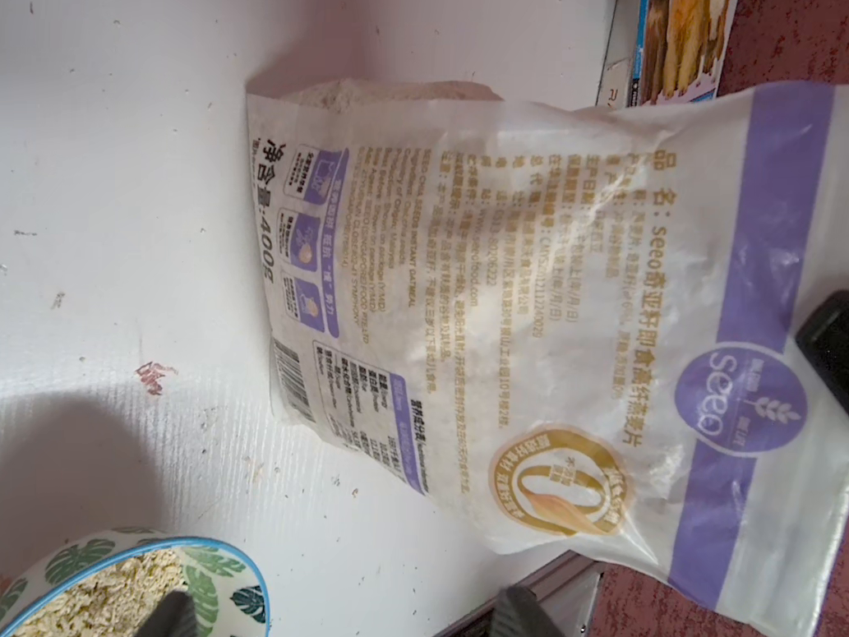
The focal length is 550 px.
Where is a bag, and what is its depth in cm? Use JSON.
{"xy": [546, 282], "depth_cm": 15.4}
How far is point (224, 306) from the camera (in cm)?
24.6
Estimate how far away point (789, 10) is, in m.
0.573
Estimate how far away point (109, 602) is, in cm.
20.7
